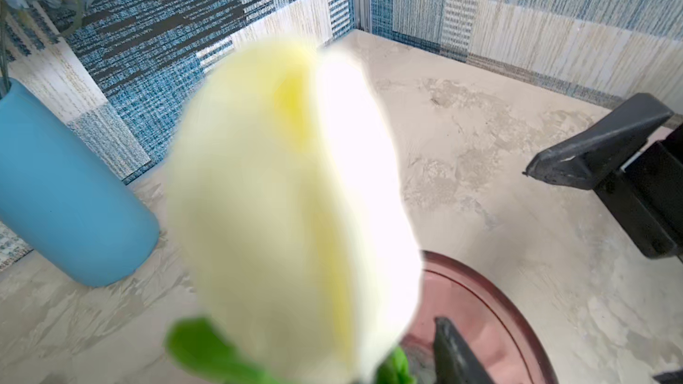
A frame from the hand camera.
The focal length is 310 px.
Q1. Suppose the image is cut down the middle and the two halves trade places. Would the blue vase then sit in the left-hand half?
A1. No.

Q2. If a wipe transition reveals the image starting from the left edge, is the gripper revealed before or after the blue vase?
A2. After.

